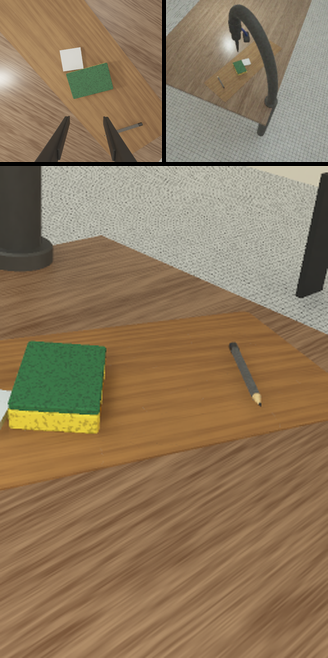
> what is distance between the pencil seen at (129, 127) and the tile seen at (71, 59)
261 mm
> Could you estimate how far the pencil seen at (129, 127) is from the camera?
316 mm
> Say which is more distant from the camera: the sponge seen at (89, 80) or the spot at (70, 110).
the spot at (70, 110)
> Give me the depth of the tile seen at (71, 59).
299 mm
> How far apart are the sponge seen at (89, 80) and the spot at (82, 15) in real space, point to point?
173 mm
